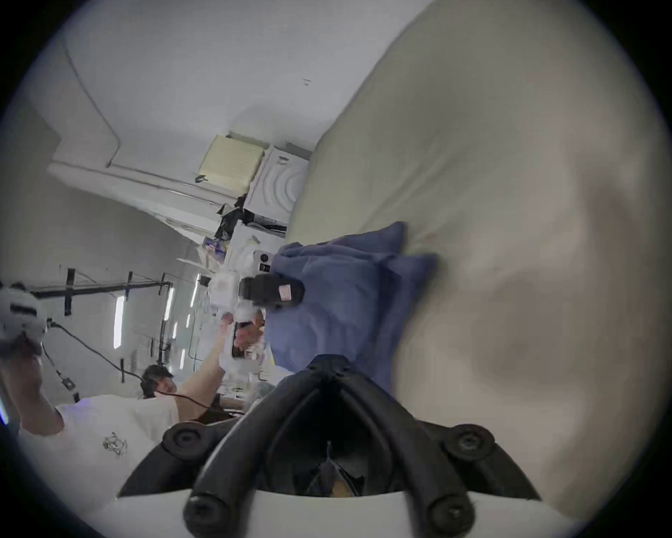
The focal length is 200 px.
The point at x=246, y=345 lies at roughly 1.1 ft from the camera.
Looking at the point at x=414, y=149 and the point at x=286, y=131, what sits nearer the lens is the point at x=414, y=149.
The estimated depth of the point at x=258, y=227 from the camera is 4.3 ft.
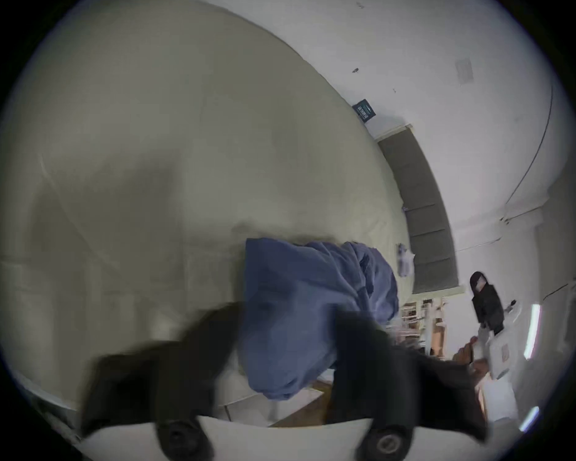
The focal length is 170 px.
The point at x=416, y=155 lies at roughly 2.9 ft from the camera.
Looking at the point at x=378, y=220 and the point at x=398, y=168, what sits nearer the lens is the point at x=378, y=220.
The estimated depth of the point at x=278, y=192 from the camera is 0.7 ft.
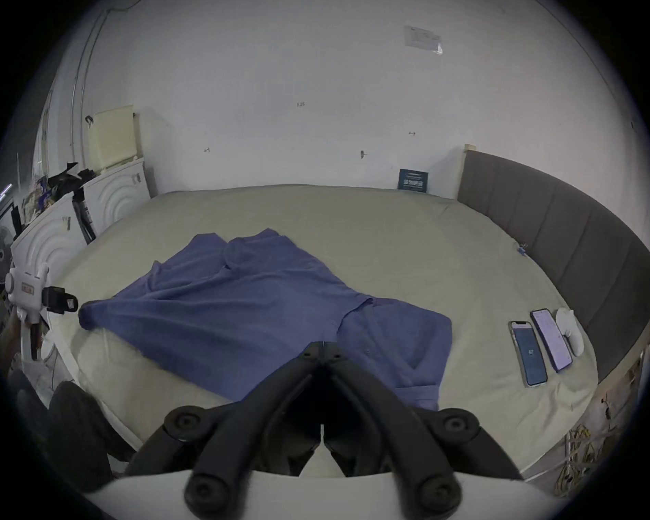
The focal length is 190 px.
The point at x=463, y=200 lies at roughly 2.7 ft from the camera.
Looking at the point at x=175, y=212 and the point at x=438, y=192, what sits nearer the lens is the point at x=175, y=212.
The estimated depth of the point at x=409, y=239 from the camera is 1.7 ft.
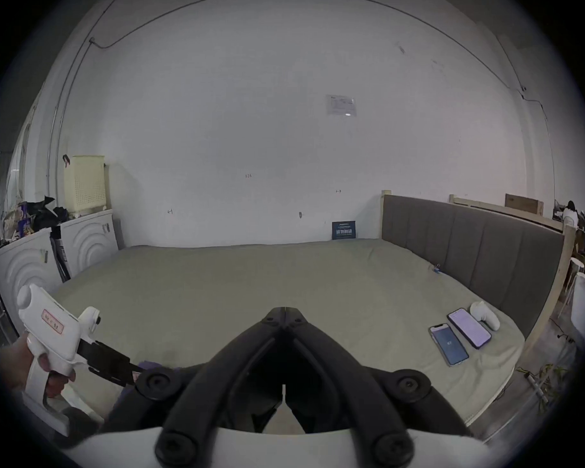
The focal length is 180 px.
The point at x=160, y=163 lies at roughly 3.5 ft from the camera.
The estimated depth of the point at x=137, y=163 from the camera is 3.4 ft.
